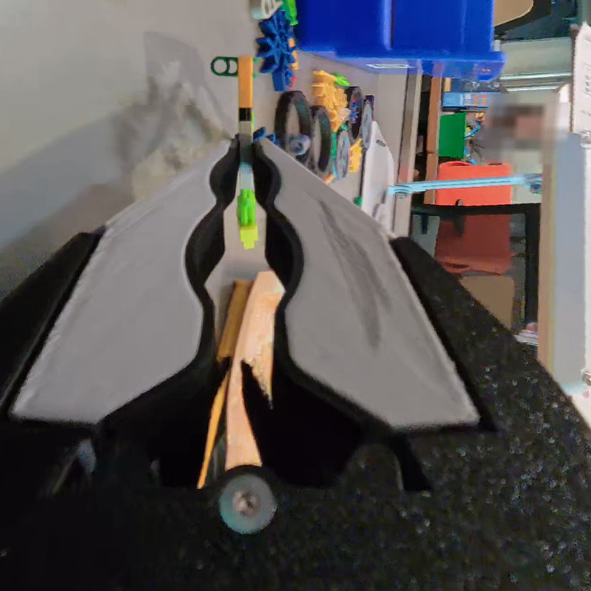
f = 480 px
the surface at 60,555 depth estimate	52 mm
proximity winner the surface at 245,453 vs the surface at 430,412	the surface at 430,412
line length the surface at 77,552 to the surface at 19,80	91 mm
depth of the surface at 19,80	93 mm
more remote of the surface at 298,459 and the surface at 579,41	the surface at 579,41
